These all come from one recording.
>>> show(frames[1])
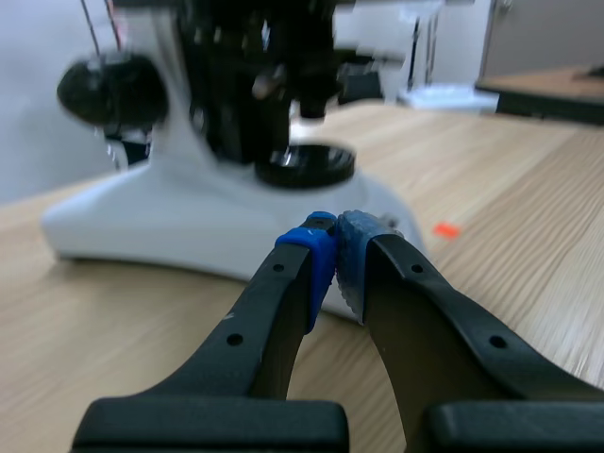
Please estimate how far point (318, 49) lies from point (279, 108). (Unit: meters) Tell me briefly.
Around 0.047m.
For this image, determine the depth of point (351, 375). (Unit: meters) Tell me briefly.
The depth is 0.188m.
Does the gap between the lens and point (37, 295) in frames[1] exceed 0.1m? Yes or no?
yes
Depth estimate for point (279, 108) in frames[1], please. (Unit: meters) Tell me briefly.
I'd say 0.237m.
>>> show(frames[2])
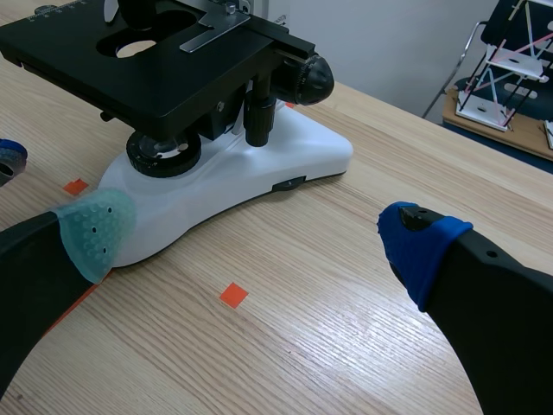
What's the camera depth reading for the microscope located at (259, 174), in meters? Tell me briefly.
The camera is 0.345m from the microscope located at (259, 174).
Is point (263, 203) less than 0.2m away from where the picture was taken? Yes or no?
no
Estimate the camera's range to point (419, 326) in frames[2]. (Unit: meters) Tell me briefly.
Maybe 0.313m.
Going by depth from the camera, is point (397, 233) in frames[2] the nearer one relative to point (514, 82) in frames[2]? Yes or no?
yes
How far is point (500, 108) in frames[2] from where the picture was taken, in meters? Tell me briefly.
It's roughly 1.096m from the lens.
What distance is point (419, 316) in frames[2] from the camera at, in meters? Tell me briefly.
0.319m from the camera.
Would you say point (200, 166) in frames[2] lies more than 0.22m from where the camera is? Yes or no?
yes
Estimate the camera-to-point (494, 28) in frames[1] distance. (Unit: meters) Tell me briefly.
Approximately 2.501m.
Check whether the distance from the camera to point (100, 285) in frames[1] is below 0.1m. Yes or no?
no
